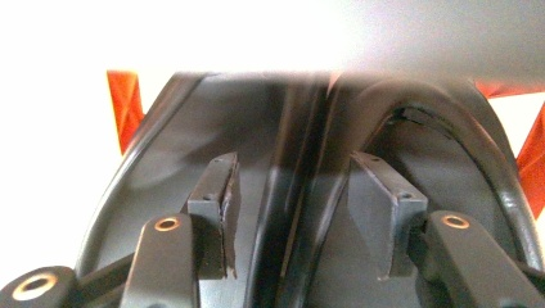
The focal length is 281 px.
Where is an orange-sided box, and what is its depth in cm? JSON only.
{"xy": [125, 106], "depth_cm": 16.8}
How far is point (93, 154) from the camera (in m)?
0.211
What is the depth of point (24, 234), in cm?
18.3
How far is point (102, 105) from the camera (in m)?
0.233
